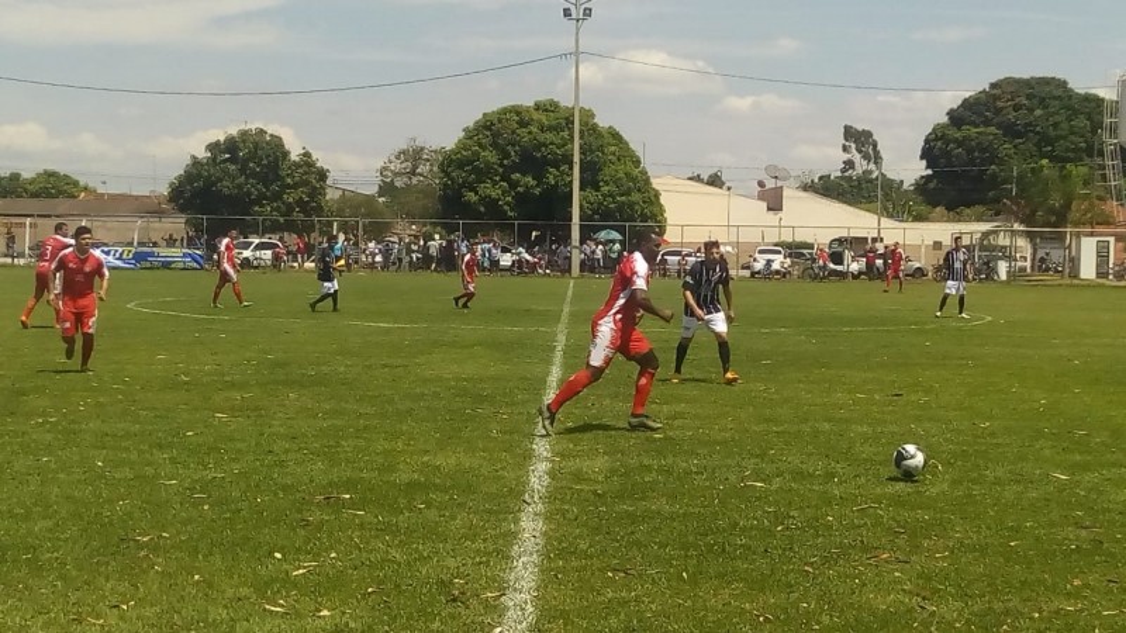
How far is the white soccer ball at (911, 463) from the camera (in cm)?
902.3
